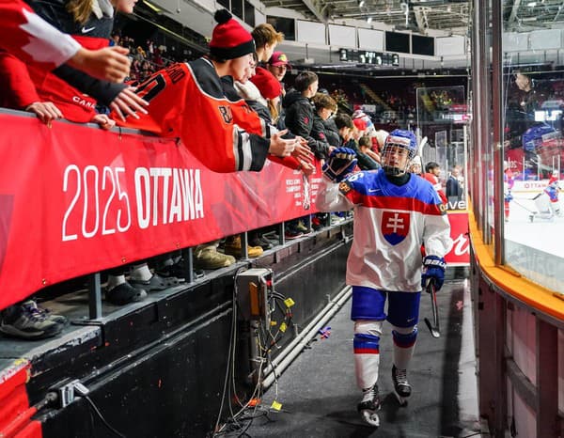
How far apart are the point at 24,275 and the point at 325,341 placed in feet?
12.4

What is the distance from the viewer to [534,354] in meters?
2.18

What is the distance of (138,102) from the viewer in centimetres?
184

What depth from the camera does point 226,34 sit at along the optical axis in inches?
112

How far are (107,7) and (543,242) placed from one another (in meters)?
1.91

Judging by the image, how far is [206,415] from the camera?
9.96ft

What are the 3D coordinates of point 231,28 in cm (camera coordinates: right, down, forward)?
(-24, -92, 285)

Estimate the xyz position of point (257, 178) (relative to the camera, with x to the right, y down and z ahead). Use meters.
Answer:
(-0.17, -0.28, 4.00)

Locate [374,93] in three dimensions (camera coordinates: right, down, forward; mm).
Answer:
(4123, -5589, 26172)

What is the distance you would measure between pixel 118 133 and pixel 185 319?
1.08 metres

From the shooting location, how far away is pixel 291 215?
4.98 meters

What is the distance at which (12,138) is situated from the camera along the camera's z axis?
1.62 metres

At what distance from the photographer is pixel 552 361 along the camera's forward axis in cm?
188

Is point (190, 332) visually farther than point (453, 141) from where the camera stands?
No

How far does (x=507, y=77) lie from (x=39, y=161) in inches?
81.8

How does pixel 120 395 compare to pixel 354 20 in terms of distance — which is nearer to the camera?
pixel 120 395

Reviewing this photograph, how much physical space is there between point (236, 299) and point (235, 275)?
141mm

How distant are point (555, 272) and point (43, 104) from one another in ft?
5.68

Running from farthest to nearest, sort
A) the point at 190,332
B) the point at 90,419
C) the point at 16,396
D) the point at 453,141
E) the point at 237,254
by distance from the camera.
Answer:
the point at 453,141 > the point at 237,254 > the point at 190,332 > the point at 90,419 > the point at 16,396

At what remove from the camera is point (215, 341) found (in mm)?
3211

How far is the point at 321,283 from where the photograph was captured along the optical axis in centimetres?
615

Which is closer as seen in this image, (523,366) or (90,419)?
(90,419)

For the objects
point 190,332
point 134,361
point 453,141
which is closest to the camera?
point 134,361
